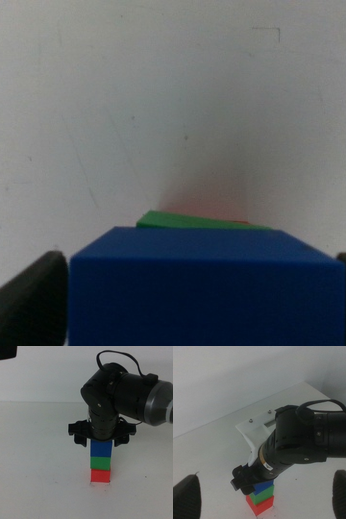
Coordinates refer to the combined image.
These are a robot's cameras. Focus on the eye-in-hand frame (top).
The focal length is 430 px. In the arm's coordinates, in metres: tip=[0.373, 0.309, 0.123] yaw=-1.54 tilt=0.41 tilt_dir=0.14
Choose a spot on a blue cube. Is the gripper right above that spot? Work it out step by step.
Blue cube: pixel (206, 288)
Spot straight below the gripper: (196, 287)
Error right in the picture: about 0.002 m
Error up in the picture: about 0.003 m
Picture right, in the arm's axes = (cos(yaw), sin(yaw)) = (cos(-1.54), sin(-1.54)) = (0.031, -1.000)
Picture up, in the arm's axes = (-sin(yaw), cos(yaw)) = (1.000, 0.031)
Move = error right * picture right + error up * picture up = 0.002 * (0.031, -1.000) + 0.003 * (1.000, 0.031) = (0.003, -0.002) m
New position = tip + move = (0.373, 0.309) + (0.003, -0.002) = (0.376, 0.307) m
Distance to move = sqrt(0.003^2 + (-0.002)^2) = 0.004 m
Lined up (within 0.02 m)? 0.004 < 0.02, so yes
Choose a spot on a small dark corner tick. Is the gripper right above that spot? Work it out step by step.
Small dark corner tick: pixel (279, 29)
Spot straight below the gripper: (196, 287)
Error right in the picture: about 0.046 m
Error up in the picture: about 0.117 m
Picture right, in the arm's axes = (cos(yaw), sin(yaw)) = (cos(-1.54), sin(-1.54)) = (0.031, -1.000)
Picture up, in the arm's axes = (-sin(yaw), cos(yaw)) = (1.000, 0.031)
Move = error right * picture right + error up * picture up = 0.046 * (0.031, -1.000) + 0.117 * (1.000, 0.031) = (0.118, -0.042) m
New position = tip + move = (0.373, 0.309) + (0.118, -0.042) = (0.491, 0.267) m
Distance to move = sqrt(0.118^2 + (-0.042)^2) = 0.125 m
Lined up (within 0.02 m)? 0.125 >= 0.02, so no
